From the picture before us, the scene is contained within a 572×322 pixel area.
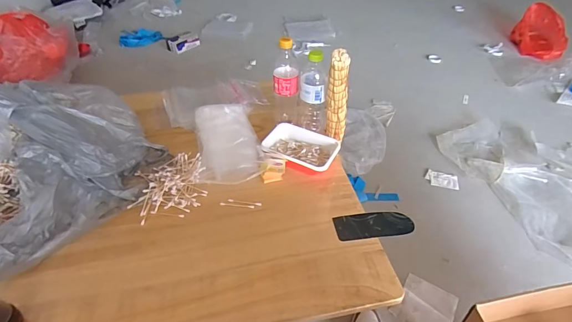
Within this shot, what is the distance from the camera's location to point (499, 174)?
5.284 feet

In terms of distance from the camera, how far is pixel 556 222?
4.575ft

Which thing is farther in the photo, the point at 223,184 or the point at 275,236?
the point at 223,184

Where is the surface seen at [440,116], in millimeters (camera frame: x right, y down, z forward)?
(902, -258, 2058)

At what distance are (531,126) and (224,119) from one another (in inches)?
70.17

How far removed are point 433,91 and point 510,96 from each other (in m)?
0.454

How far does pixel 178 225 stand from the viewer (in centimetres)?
71.8

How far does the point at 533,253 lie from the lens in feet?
4.308

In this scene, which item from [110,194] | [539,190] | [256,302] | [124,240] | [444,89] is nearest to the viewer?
[256,302]

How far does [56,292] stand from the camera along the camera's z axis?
62.6 cm

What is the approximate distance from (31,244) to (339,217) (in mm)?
588

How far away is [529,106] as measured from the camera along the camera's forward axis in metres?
2.149

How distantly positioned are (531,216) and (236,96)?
49.31 inches

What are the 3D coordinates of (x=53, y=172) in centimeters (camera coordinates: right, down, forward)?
(-45.4, 2.2, 68.9)

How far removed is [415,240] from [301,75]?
849 millimetres

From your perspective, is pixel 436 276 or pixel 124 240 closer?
pixel 124 240

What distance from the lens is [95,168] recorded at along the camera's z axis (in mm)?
746

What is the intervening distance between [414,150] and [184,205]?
4.426 ft

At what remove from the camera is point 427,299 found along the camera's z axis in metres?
1.148

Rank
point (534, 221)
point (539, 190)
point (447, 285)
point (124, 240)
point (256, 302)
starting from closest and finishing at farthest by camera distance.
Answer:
1. point (256, 302)
2. point (124, 240)
3. point (447, 285)
4. point (534, 221)
5. point (539, 190)

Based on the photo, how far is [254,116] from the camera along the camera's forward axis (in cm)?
102.5

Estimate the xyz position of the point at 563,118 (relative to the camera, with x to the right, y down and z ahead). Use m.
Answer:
(1.611, -0.246, 2.042)

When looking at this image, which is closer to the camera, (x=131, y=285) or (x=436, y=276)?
(x=131, y=285)
